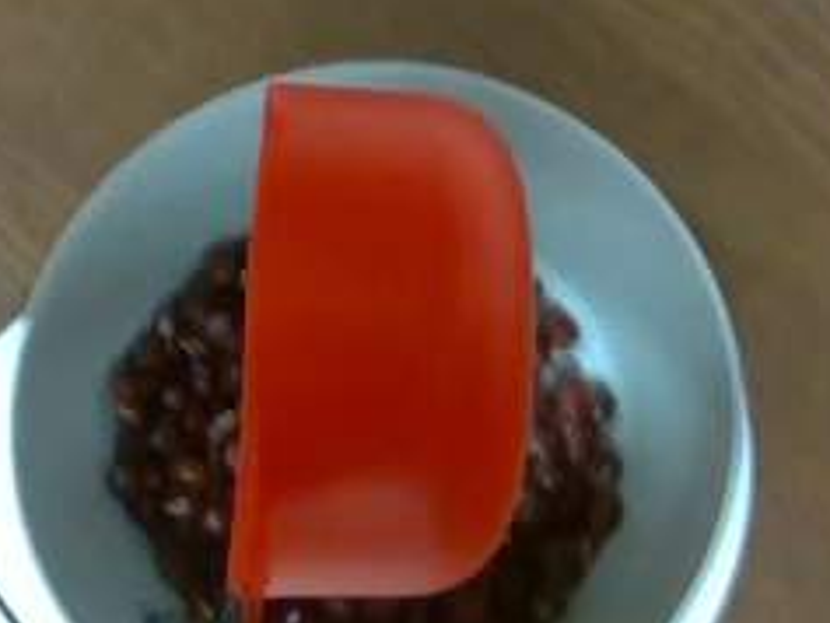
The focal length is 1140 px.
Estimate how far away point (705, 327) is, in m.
0.194
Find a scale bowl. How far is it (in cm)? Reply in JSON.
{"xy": [169, 204], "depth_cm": 22.2}
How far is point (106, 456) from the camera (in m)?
0.216
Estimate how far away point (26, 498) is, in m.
0.196
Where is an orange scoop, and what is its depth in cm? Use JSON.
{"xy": [386, 295], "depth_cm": 10.7}
